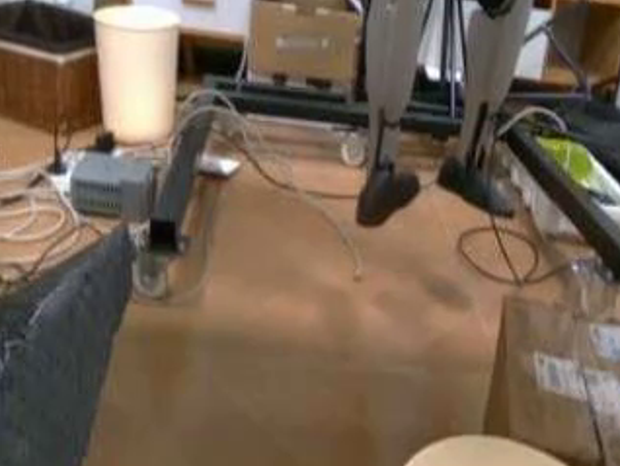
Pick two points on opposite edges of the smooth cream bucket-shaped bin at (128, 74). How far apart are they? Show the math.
True size ≈ 21.4 cm
Opposite edges: (100, 74), (176, 74)
Size in pixels = 176 − 100 = 76 px
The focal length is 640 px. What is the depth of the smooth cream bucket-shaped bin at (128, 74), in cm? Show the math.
Depth = focal length × true size ÷ size in pixels = 640 × 21.4 ÷ 76 = 180.2 cm
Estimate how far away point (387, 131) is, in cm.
119.3
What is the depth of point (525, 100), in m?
2.08
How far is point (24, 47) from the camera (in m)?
1.84
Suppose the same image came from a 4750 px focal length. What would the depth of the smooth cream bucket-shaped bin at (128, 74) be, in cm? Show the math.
Depth = focal length × true size ÷ size in pixels = 4750 × 21.4 ÷ 76 = 1337.5 cm
